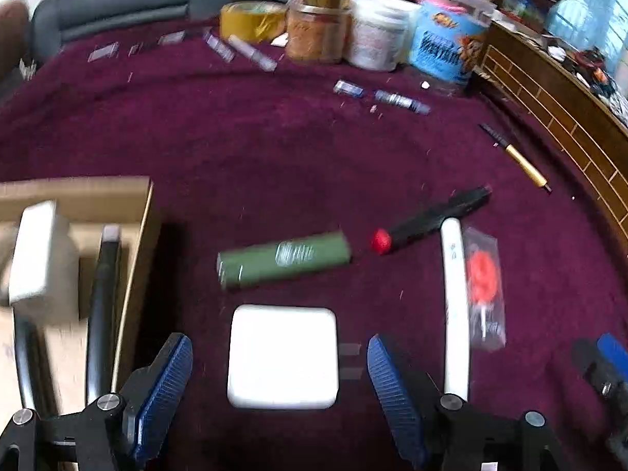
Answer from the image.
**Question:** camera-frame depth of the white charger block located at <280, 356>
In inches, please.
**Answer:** 5.5

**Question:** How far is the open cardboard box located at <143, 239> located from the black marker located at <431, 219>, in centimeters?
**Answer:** 19.0

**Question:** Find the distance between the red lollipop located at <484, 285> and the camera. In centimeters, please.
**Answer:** 18.4

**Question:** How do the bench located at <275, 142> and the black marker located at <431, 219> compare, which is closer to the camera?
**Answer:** black marker

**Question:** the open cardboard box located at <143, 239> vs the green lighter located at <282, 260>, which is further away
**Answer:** green lighter

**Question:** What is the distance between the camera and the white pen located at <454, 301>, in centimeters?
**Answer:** 17.4

